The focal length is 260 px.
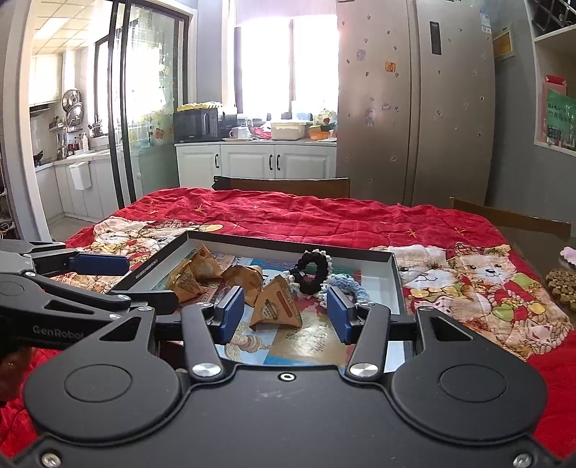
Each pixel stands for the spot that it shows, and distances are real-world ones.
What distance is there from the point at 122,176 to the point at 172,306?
2.016m

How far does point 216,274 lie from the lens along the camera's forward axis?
33.8cm

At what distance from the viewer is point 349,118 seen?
1315 mm

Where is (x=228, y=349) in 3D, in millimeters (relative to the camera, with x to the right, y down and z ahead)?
(-56, 120, 238)

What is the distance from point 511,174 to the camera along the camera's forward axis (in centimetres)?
100.6

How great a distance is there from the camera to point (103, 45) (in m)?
2.380

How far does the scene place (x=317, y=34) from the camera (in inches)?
72.19

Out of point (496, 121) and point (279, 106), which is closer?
point (496, 121)

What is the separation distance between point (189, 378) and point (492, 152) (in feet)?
5.431

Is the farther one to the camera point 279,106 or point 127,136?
point 279,106

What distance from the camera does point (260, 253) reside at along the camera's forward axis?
39.3 centimetres

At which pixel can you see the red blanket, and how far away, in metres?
[324, 216], 0.563 metres

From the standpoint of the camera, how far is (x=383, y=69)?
1.158 m

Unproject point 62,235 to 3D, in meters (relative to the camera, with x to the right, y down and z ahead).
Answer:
(-2.512, 0.097, 2.242)

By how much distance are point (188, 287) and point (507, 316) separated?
1.346 feet

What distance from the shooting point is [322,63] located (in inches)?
76.02

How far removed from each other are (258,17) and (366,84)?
148.9 cm

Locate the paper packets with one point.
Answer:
(275,304)

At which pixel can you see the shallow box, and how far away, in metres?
[394, 274], 0.315 metres
